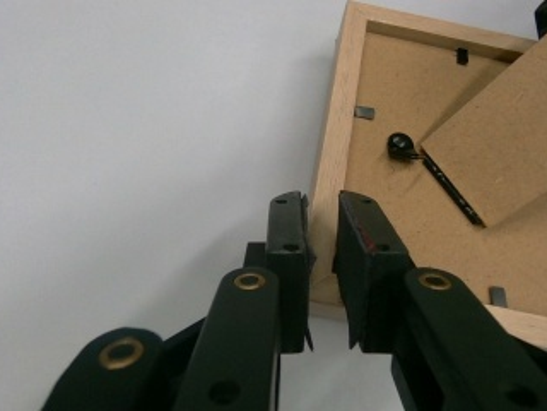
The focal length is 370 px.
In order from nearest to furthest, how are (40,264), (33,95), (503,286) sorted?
1. (503,286)
2. (40,264)
3. (33,95)

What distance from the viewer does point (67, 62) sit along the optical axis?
0.549 feet

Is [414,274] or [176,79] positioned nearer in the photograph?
[414,274]

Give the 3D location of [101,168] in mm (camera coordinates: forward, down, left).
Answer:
(147, -14, 67)

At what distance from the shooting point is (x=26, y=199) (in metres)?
0.140

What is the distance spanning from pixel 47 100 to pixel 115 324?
10.0 centimetres

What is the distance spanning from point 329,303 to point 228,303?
42mm

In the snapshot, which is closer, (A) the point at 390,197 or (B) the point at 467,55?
(A) the point at 390,197

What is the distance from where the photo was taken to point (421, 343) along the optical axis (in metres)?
0.060

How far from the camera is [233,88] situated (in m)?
0.168

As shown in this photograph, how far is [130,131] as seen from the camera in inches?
6.11

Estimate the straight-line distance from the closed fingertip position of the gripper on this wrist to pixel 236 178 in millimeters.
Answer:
49

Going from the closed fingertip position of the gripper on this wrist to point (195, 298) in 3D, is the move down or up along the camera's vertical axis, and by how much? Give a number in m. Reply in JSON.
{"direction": "down", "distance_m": 0.025}

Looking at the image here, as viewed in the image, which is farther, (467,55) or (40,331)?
(467,55)

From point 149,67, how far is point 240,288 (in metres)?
0.138

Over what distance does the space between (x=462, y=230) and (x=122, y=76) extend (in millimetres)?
151

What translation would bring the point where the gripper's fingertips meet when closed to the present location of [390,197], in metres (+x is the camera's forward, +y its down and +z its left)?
(0.004, -0.010, -0.024)

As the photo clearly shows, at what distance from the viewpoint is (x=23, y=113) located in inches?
6.10

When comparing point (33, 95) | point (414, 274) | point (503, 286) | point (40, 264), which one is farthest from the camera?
point (33, 95)

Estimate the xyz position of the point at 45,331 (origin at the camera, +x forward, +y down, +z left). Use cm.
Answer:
(12.2, 4.1, 7.4)

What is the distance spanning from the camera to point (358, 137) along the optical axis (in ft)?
0.412

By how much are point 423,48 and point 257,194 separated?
8.8cm

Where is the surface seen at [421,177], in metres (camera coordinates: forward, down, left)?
(0.122, -0.009, -0.049)

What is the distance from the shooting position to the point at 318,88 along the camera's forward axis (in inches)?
6.72

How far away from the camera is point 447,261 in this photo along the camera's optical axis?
10.9 centimetres

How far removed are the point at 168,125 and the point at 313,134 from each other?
2.43 inches

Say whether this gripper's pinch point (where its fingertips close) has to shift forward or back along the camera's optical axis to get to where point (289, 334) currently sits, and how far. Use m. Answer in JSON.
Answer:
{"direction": "back", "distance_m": 0.037}
